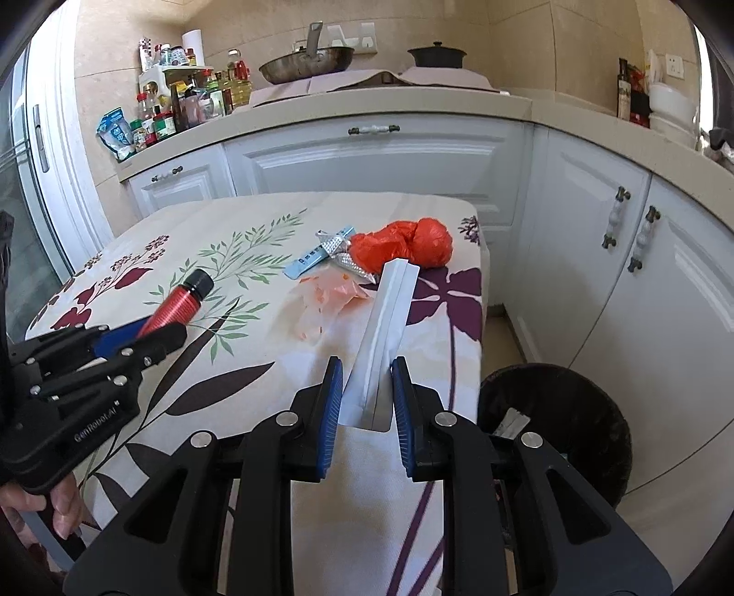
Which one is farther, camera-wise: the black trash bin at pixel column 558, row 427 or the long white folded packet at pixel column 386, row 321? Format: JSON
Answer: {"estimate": "black trash bin"}
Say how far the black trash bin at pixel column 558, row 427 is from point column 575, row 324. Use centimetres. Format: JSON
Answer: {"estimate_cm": 26.2}
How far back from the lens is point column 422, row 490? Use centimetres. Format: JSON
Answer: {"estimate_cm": 11.5}
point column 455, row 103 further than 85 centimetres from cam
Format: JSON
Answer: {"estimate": false}
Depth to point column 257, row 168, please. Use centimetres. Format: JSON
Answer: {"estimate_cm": 64.0}
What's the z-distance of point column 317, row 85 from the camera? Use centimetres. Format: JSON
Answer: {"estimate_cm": 57.0}
